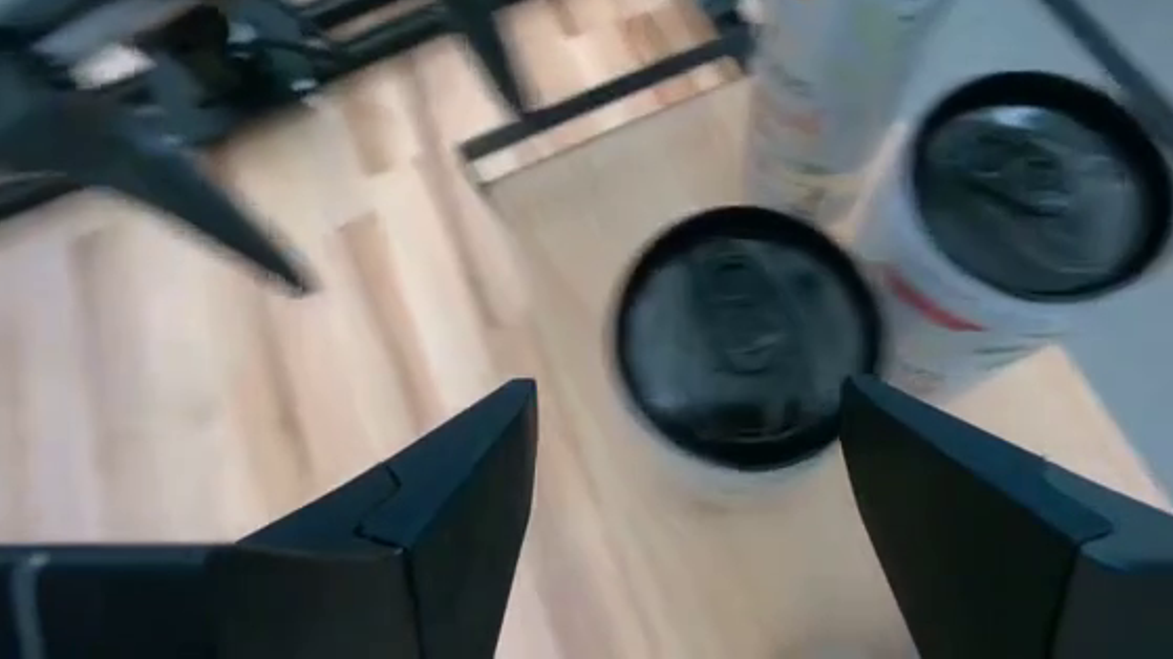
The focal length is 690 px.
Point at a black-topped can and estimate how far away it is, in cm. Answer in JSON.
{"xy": [748, 320], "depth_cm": 13.4}
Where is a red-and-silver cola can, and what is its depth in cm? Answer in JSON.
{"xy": [1022, 206], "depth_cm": 14.0}
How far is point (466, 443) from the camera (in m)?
0.080
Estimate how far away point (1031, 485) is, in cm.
6.9
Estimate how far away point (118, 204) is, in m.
0.530
